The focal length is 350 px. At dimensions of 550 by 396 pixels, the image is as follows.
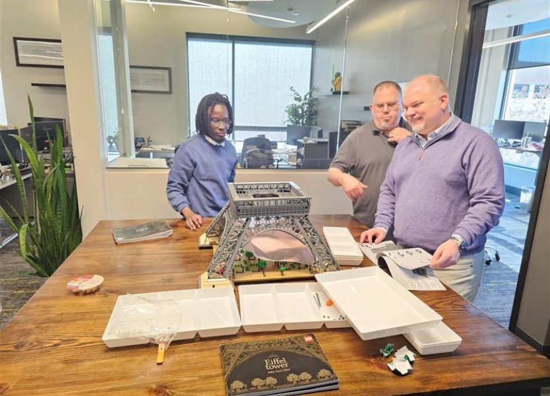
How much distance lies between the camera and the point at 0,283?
301cm

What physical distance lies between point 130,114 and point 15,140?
1.60 m

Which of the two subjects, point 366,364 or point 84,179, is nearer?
point 366,364

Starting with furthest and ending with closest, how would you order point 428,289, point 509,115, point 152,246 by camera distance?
1. point 509,115
2. point 152,246
3. point 428,289

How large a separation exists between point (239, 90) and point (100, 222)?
213 centimetres

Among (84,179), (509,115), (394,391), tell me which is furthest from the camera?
(509,115)

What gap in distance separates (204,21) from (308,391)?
3358 mm

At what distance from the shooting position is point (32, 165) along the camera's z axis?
2.26 metres

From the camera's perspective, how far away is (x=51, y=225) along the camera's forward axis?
2.30 meters

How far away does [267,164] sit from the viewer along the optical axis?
135 inches

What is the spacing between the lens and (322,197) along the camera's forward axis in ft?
11.1

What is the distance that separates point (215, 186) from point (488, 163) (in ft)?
4.33

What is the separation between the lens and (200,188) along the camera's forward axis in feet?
6.50

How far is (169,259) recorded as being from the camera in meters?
1.39

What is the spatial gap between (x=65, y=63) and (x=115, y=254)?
1947 millimetres

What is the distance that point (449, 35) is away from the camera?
3195mm

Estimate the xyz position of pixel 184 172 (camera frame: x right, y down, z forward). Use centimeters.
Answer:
(-49, -14, 194)

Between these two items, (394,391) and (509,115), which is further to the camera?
(509,115)

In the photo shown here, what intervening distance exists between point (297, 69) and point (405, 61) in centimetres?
109

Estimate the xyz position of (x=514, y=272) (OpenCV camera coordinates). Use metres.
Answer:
(2.32, 0.72, 3.43)

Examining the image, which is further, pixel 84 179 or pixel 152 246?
pixel 84 179

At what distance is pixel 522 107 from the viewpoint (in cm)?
683

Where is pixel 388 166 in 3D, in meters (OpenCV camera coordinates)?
(0.60, -0.17, 1.88)
